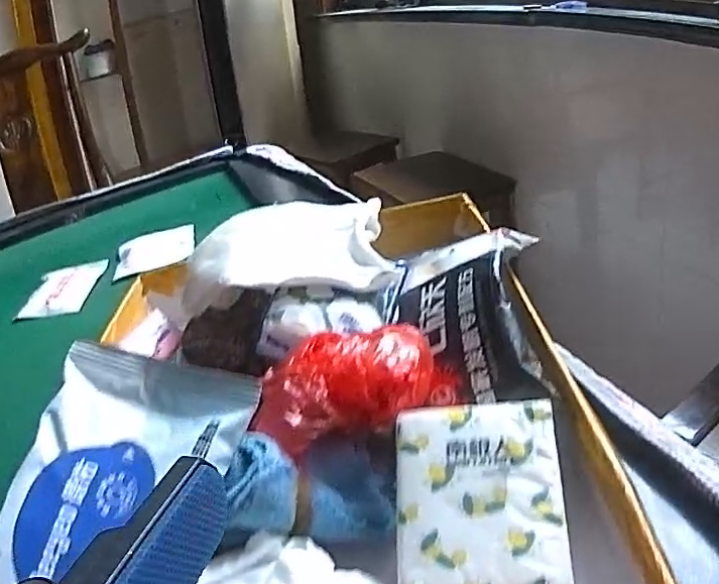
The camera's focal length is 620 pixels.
Question: Is the spot at pixel (x=111, y=4) nearer to the camera than the spot at pixel (x=334, y=313), or the other way round?
Answer: spot at pixel (x=334, y=313)

Question: The spot at pixel (x=635, y=338) — depth? [m] Digits only.
Answer: 1.154

Question: Does the camera see the spot at pixel (x=15, y=72) at a greater distance than the spot at pixel (x=604, y=55)? (yes/no)
Answer: Yes

Question: Depth check: is the spot at pixel (x=555, y=374) in front of the spot at pixel (x=623, y=78) from the camera's point of view? (yes/no)
Answer: Yes

